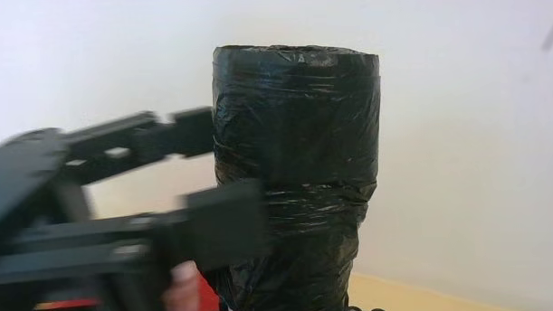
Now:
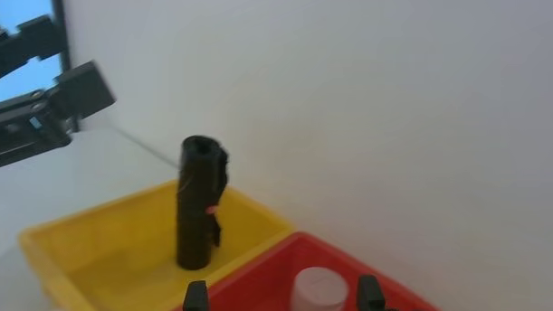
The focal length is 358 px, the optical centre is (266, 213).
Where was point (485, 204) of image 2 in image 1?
hidden
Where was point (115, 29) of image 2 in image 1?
out of view
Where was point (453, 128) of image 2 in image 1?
hidden
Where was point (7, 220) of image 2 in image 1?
out of view
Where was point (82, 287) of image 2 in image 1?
out of view
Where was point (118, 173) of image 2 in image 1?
out of view
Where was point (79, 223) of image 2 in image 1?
out of view
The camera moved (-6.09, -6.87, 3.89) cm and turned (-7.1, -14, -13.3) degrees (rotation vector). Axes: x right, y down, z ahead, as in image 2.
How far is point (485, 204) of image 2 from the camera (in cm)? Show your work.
Same point in image 1: hidden, so can't triangulate
Estimated depth: about 34.2 cm
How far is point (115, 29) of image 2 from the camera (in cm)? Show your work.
Same point in image 1: out of view, so can't triangulate
Estimated depth: about 64.6 cm
